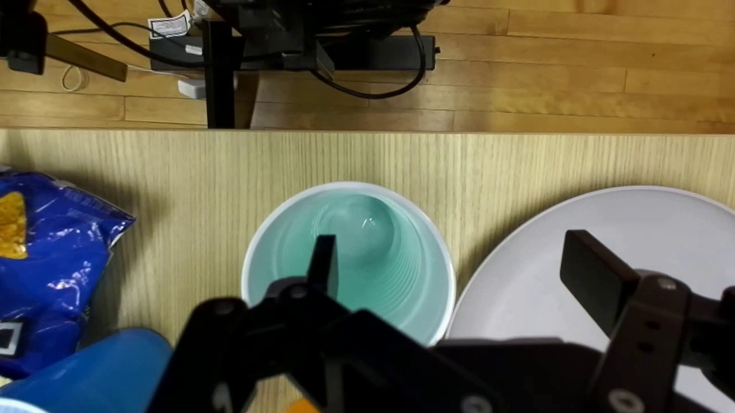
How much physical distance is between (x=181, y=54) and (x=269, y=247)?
2.936ft

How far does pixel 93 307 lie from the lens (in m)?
0.304

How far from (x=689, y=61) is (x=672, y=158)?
0.988 metres

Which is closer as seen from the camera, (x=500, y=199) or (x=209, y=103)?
(x=500, y=199)

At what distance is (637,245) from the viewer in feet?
1.002

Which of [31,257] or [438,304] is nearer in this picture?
[438,304]

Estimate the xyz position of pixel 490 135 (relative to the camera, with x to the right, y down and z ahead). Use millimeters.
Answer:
(85, -50, 297)

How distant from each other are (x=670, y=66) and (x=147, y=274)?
122.5cm

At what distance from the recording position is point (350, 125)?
105.4 centimetres

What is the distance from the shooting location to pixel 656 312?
0.096 metres

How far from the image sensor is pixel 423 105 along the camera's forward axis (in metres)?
1.035

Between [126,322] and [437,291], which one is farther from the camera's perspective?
[126,322]

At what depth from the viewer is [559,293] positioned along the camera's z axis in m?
0.310

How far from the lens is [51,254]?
260mm

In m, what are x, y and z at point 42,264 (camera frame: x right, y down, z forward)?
(-0.203, 0.036, 0.261)

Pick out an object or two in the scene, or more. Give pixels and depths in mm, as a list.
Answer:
- upright green cup (367, 229): 296 mm
- round grey plate (516, 286): 308 mm

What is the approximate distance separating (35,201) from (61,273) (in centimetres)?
4.8

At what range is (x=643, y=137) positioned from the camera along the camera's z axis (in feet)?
0.974
